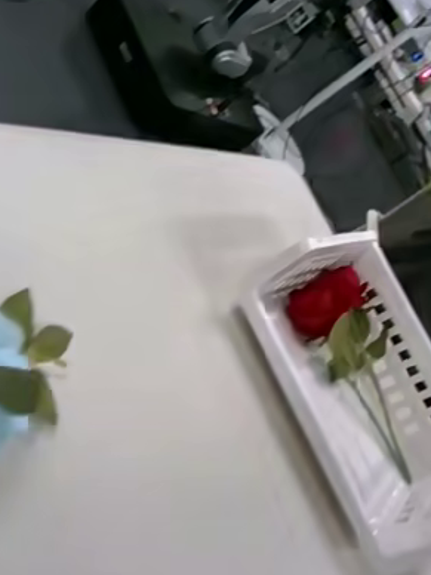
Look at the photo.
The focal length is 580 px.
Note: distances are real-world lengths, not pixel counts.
Kindly provide the distance between the spot at pixel x=261, y=144 and the spot at pixel x=116, y=230.
Best guess: 222 centimetres.
How far from the camera would you say the spot at pixel x=424, y=49 is?
Somewhere near 257 centimetres.
What's the depth to the spot at pixel x=342, y=15?
Around 197 centimetres.
Could you figure out which of the spot at pixel x=261, y=144 and the spot at pixel x=51, y=9 is farther away?
The farther one is the spot at pixel x=261, y=144.
how far away is the spot at pixel x=116, y=230 from the camera in this shot
Its depth is about 60 centimetres.
Of the spot at pixel x=157, y=323 and the spot at pixel x=199, y=2, which lies nearer to the camera?
I'd say the spot at pixel x=157, y=323.
